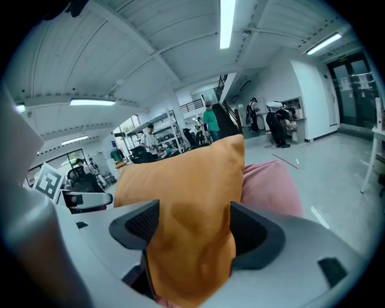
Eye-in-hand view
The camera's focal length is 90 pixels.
How much distance separates the camera from point (x=264, y=102)?
1: 5.2 feet 2: 9.5 feet
-> 2
From this vantage point, how far off is point (x=118, y=122)?
1: 5.9 feet 2: 11.0 feet 3: 1.7 feet 4: 3.1 feet
-> 2
distance point (x=131, y=102) and point (x=174, y=100)
1: 5.2 feet 2: 10.4 feet
-> 1
please estimate depth for point (x=174, y=100)
1: 9.0 feet 2: 28.6 feet 3: 16.0 feet 4: 5.1 feet
-> 1
Is point (x=238, y=120) further away from the camera than point (x=131, y=101)?
1: No 2: Yes
-> 2
